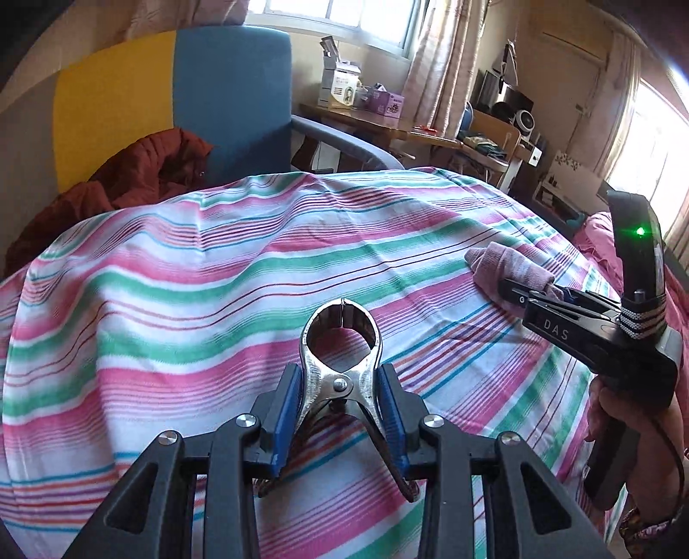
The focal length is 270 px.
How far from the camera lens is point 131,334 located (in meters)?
0.11

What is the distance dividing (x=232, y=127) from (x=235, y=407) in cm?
75.7

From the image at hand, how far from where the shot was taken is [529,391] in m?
0.15

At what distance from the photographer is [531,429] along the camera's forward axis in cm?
12.6

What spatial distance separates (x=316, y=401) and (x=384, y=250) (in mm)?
163

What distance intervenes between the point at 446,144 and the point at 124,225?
3.456 ft

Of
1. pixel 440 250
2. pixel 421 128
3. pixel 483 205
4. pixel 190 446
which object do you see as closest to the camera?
pixel 190 446

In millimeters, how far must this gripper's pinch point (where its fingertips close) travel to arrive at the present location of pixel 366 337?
25

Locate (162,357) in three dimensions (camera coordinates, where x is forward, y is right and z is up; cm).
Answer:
(11.5, -9.3, -3.0)

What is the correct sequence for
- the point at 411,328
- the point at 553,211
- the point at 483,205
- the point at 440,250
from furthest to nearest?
the point at 553,211
the point at 483,205
the point at 440,250
the point at 411,328

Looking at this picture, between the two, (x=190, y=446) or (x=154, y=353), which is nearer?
(x=190, y=446)

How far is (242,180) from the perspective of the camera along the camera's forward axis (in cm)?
28.5

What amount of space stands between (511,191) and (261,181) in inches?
95.46

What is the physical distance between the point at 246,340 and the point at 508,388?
0.567 ft

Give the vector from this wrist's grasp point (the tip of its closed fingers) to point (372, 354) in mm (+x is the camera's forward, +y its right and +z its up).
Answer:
(-11, 16, 10)

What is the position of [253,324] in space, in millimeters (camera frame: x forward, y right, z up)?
(148, -50, -14)

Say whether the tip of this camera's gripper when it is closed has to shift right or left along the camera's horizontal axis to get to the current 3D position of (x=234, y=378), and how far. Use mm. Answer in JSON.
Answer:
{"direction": "left", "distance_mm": 53}

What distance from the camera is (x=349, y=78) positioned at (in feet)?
2.61

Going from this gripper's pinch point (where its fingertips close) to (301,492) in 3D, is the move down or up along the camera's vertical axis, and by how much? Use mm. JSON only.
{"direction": "down", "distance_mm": 49}

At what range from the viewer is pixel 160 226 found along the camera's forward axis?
172 millimetres

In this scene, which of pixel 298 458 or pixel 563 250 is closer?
pixel 298 458

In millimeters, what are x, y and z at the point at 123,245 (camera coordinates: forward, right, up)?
(143, -158, 40)

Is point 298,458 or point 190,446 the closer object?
point 190,446

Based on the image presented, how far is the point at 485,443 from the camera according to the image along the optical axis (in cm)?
6.7

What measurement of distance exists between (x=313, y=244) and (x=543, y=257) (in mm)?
321

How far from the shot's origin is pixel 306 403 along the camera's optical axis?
0.10m

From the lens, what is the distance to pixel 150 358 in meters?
0.11
